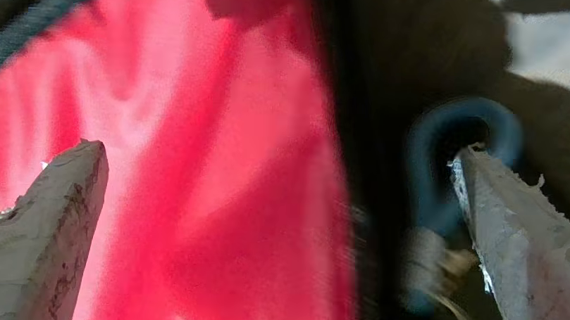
Query: Depth reading at the surface at (523,109)? Roughly is fine.
Result: 20 centimetres
Query: please estimate depth for the surface at (362,43)
Roughly is fine.
Result: 20 centimetres
Query: Report the depth value at the surface at (385,46). Roughly is fine.
Result: 20 centimetres
Query: Estimate depth: the surface at (515,92). Roughly is fine.
Result: 19 centimetres
Query: What's the depth of the surface at (443,39) in this frame? Roughly is fine.
Result: 19 centimetres
Query: In this picture, how far from the camera is the surface at (449,77)? Roughly is fine.
Result: 20 centimetres
